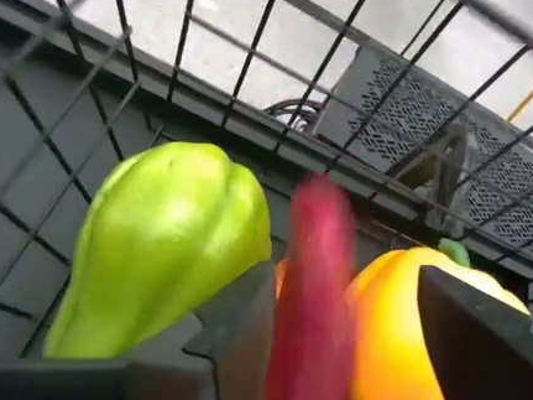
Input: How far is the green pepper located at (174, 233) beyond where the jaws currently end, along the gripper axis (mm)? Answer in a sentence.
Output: Along the gripper's pointing direction, the green pepper located at (174, 233) lies ahead of the fingertips by 28mm.
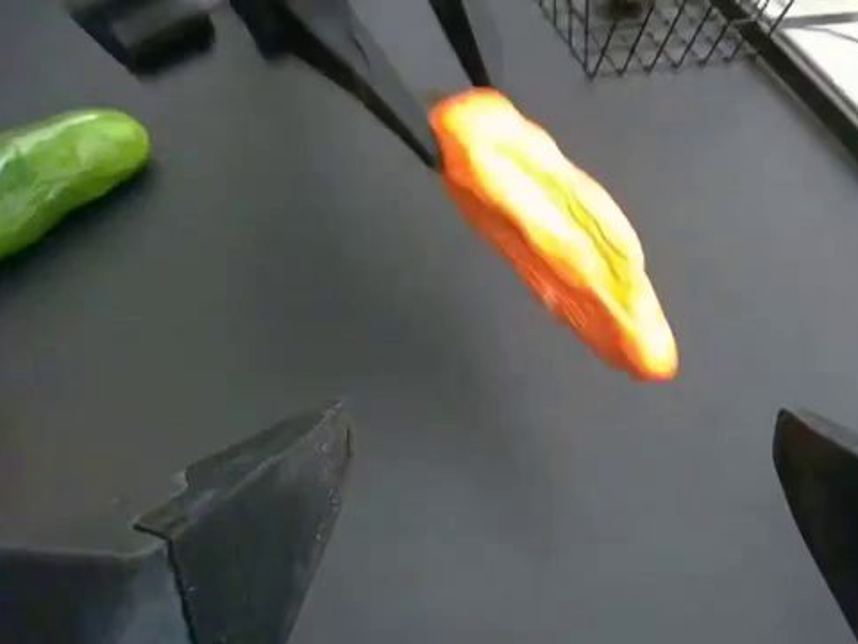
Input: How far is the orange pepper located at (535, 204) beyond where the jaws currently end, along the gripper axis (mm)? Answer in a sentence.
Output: Along the gripper's pointing direction, the orange pepper located at (535, 204) lies ahead of the fingertips by 84mm.
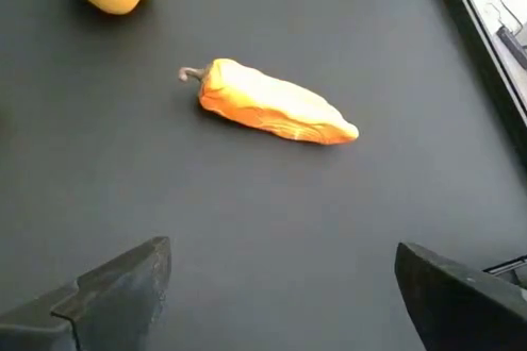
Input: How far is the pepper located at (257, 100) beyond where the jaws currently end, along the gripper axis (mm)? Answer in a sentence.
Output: Along the gripper's pointing direction, the pepper located at (257, 100) lies ahead of the fingertips by 151mm.
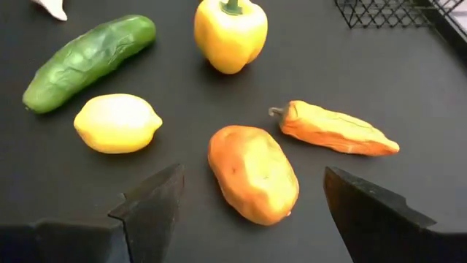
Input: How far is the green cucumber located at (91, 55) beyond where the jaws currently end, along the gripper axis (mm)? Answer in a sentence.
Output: Along the gripper's pointing direction, the green cucumber located at (91, 55) lies ahead of the fingertips by 157mm.
